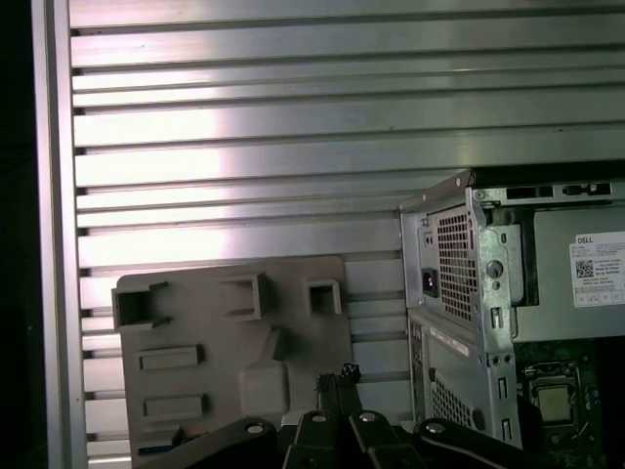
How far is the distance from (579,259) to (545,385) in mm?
193

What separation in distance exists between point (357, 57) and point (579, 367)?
370 mm

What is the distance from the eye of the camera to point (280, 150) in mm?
382

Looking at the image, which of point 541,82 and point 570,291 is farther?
point 541,82

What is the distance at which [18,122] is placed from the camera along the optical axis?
1.205 meters

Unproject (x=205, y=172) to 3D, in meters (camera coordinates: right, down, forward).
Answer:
(-0.105, -0.065, 0.380)

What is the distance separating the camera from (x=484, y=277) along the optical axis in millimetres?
209

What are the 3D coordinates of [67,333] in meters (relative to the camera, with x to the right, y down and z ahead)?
(-0.238, 0.092, 0.372)

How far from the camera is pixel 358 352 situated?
37.7cm

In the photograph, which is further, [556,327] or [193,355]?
[193,355]

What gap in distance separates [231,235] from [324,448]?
0.302 metres

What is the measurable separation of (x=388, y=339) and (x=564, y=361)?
0.166 metres

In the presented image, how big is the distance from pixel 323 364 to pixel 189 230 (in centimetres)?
18.4

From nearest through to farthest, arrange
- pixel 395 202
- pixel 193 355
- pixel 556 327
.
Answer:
pixel 556 327, pixel 193 355, pixel 395 202

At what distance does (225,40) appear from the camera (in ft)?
1.259

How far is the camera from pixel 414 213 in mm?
370

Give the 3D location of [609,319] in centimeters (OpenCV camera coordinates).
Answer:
(17.4, 4.7, 22.4)

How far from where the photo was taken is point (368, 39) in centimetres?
38.7

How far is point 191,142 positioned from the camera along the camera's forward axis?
1.250ft

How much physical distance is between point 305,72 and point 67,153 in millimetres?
248

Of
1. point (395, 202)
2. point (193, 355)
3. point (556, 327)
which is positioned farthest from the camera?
point (395, 202)

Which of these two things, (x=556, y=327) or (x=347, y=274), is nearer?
(x=556, y=327)

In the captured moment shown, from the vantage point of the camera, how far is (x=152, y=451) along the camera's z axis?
1.112ft
